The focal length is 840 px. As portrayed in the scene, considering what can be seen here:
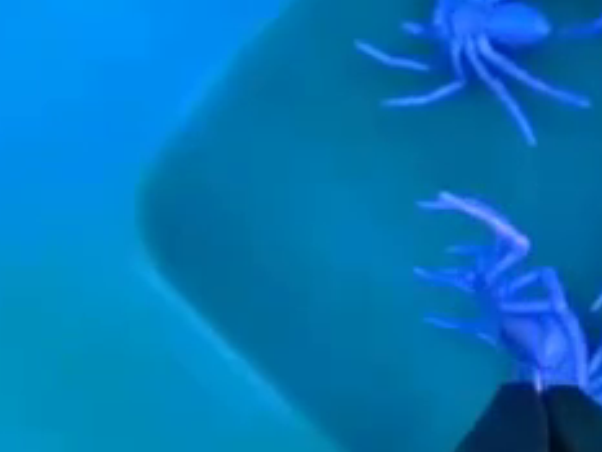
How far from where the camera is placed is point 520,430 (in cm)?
8.5

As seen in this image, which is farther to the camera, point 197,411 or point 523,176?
point 197,411

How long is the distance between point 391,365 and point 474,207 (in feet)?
0.105

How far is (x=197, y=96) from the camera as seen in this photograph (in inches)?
5.37

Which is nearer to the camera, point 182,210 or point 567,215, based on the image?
point 567,215

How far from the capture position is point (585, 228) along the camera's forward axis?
118mm

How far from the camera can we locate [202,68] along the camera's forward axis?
0.437 feet

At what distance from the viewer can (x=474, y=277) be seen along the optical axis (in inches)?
5.02

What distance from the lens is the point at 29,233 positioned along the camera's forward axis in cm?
13.8

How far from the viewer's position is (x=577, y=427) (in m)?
0.084

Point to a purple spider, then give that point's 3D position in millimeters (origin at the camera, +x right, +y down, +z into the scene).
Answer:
(512, 311), at (33, 13, 126)

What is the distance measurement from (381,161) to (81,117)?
0.044 m

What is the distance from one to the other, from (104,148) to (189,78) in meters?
0.017

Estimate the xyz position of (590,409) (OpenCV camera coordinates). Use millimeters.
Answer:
(33, 21, 91)

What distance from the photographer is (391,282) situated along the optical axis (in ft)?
0.441

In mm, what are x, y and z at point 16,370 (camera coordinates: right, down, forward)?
(-40, 21, 129)

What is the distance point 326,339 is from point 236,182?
0.098 ft

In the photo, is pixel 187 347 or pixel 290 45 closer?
pixel 290 45
